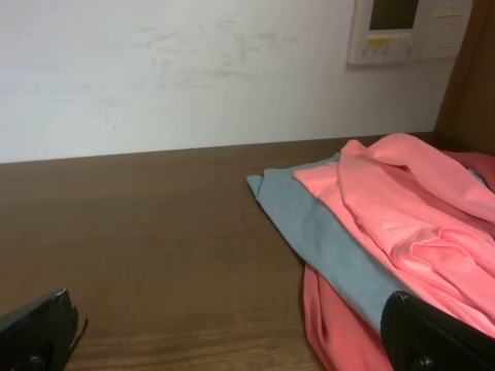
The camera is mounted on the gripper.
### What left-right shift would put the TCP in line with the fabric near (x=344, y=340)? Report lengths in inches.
Right by 3 inches.

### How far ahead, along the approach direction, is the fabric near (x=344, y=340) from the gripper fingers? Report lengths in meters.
0.11 meters.

